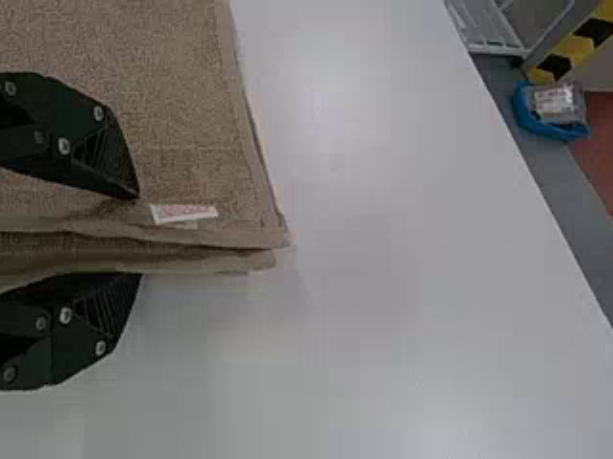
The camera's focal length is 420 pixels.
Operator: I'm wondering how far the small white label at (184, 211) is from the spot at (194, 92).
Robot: 89 millimeters
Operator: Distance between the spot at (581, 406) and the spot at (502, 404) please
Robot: 56 millimeters
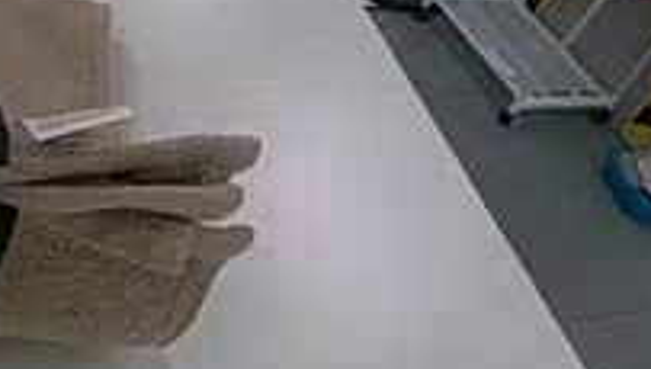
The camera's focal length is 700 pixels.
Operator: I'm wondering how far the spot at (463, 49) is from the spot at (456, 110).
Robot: 360 millimeters
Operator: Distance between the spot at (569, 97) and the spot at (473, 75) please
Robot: 291 millimeters
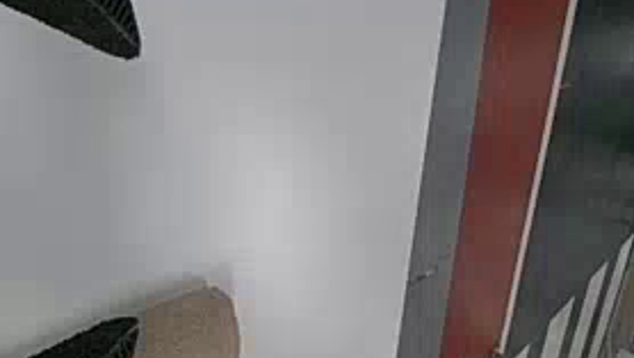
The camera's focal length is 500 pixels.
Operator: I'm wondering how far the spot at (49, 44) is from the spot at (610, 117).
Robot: 4292 millimeters
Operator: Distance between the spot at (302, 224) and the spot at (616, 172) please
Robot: 4896 millimeters
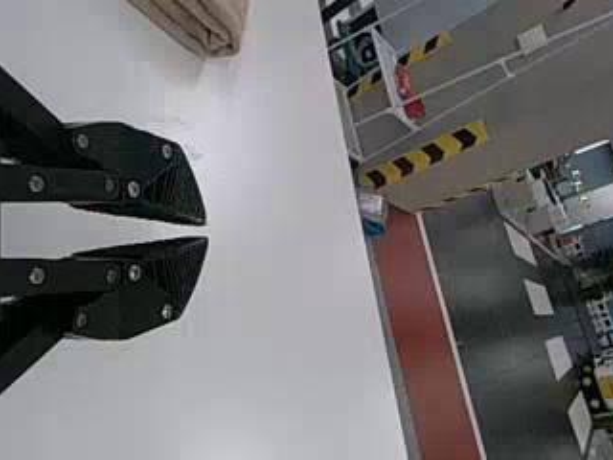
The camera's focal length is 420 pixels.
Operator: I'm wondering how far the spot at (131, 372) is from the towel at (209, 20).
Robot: 339 millimeters
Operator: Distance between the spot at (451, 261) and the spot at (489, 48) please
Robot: 1941 millimeters
